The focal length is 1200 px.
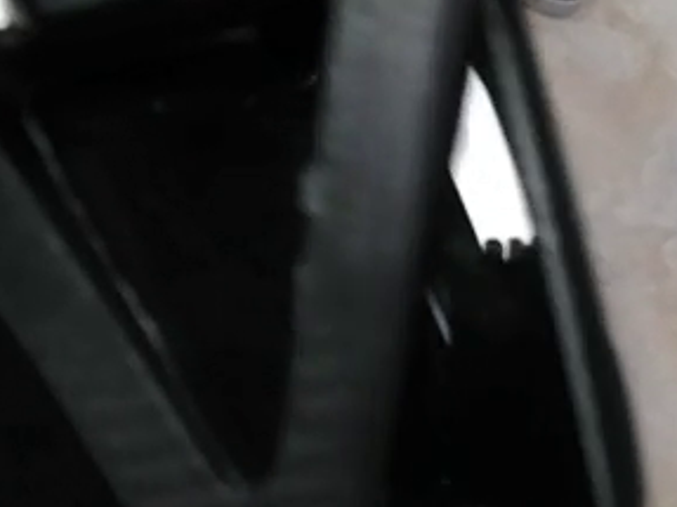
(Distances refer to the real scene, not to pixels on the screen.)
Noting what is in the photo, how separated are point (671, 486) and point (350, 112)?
25.2 centimetres

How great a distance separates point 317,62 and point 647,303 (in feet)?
0.837

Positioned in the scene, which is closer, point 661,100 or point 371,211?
point 371,211

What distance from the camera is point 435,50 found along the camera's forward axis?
102 millimetres

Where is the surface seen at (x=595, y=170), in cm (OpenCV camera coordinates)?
(8.0, -2.6, 37.5)

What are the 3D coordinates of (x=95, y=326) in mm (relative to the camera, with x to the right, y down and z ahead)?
(-22, 7, 109)

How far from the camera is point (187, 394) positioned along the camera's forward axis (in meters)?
0.114

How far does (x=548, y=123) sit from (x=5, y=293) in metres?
0.055

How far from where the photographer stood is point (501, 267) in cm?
11.5

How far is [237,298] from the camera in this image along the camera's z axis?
118 millimetres

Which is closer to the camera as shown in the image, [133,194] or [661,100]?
[133,194]

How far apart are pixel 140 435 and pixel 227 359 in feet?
0.041

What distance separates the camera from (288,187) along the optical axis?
0.393 ft

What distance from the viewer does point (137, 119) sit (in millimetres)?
121

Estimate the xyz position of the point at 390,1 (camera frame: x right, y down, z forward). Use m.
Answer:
(0.004, -0.021, 0.101)

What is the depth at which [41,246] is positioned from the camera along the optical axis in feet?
0.355

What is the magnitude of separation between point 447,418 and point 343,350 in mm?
15

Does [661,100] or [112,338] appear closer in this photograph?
[112,338]

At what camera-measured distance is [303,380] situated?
107mm

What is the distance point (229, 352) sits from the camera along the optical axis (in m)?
0.117
